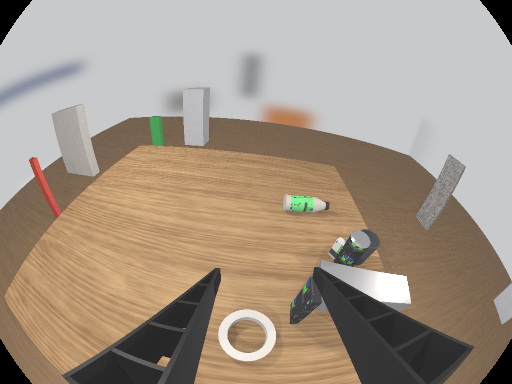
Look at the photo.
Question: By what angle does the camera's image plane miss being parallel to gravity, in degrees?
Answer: Around 35°.

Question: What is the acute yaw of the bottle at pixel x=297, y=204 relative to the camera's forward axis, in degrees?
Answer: Around 87°.

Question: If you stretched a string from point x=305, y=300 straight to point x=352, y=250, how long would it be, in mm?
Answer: Around 166 mm.

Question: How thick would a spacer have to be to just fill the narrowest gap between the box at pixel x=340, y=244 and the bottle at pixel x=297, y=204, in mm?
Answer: Around 154 mm.

